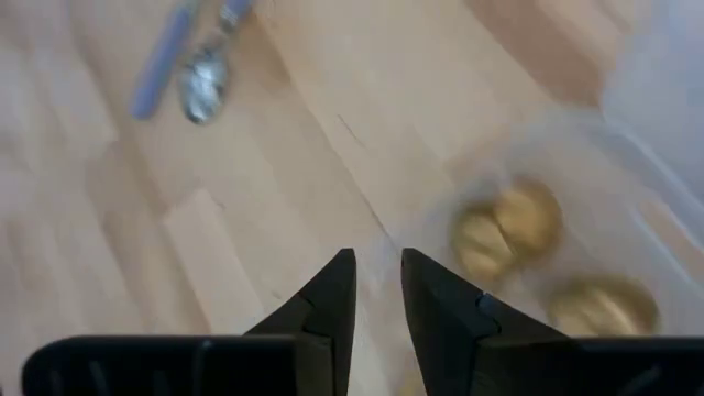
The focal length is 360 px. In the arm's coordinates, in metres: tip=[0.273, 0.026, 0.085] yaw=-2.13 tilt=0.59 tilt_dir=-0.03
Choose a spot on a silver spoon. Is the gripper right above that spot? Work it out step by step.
Silver spoon: pixel (204, 78)
Going straight down, the gripper lands at: (423, 255)
Error right in the picture ≈ -0.148 m
Error up in the picture ≈ 0.122 m
Picture right, in the arm's axes = (cos(yaw), sin(yaw)) = (cos(-2.13), sin(-2.13)) = (-0.531, -0.848)
Picture up, in the arm's axes = (-sin(yaw), cos(yaw)) = (0.848, -0.531)
Move = error right * picture right + error up * picture up = -0.148 * (-0.531, -0.848) + 0.122 * (0.848, -0.531) = (0.182, 0.061) m
New position = tip + move = (0.273, 0.026) + (0.182, 0.061) = (0.455, 0.087) m
Distance to move = sqrt(0.182^2 + 0.061^2) = 0.192 m
Lined up (within 0.02 m)? 0.192 >= 0.02, so no
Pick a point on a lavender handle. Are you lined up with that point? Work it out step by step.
Lavender handle: pixel (152, 81)
Going straight down, the gripper lands at: (423, 255)
Error right in the picture ≈ -0.196 m
Error up in the picture ≈ 0.127 m
Picture right, in the arm's axes = (cos(yaw), sin(yaw)) = (cos(-2.13), sin(-2.13)) = (-0.531, -0.848)
Picture up, in the arm's axes = (-sin(yaw), cos(yaw)) = (0.848, -0.531)
Move = error right * picture right + error up * picture up = -0.196 * (-0.531, -0.848) + 0.127 * (0.848, -0.531) = (0.212, 0.099) m
New position = tip + move = (0.273, 0.026) + (0.212, 0.099) = (0.485, 0.125) m
Distance to move = sqrt(0.212^2 + 0.099^2) = 0.234 m
Lined up (within 0.02 m)? 0.234 >= 0.02, so no
